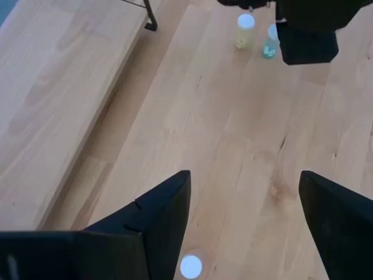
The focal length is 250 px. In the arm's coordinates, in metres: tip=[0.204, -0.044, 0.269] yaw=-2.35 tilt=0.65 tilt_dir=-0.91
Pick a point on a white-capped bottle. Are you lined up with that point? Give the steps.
White-capped bottle: pixel (192, 267)
Where the gripper would land if lowered vertically: (210, 210)
Gap right in the image ≈ -0.025 m
Gap up in the image ≈ -0.070 m
Image right, in the arm's axes = (cos(yaw), sin(yaw)) = (cos(-2.35), sin(-2.35)) = (-0.703, -0.711)
Image up, in the arm's axes = (-sin(yaw), cos(yaw)) = (0.711, -0.703)
Move = gap right × image right + gap up × image up = -0.025 × (-0.703, -0.711) + (-0.070) × (0.711, -0.703) = (-0.032, 0.067) m
New position = tip + move = (0.204, -0.044) + (-0.032, 0.067) = (0.172, 0.023) m
Length of the move = √((-0.032)² + 0.067²) = 0.074 m
Lined up (within 0.02 m)? 0.074 ≥ 0.02, so no
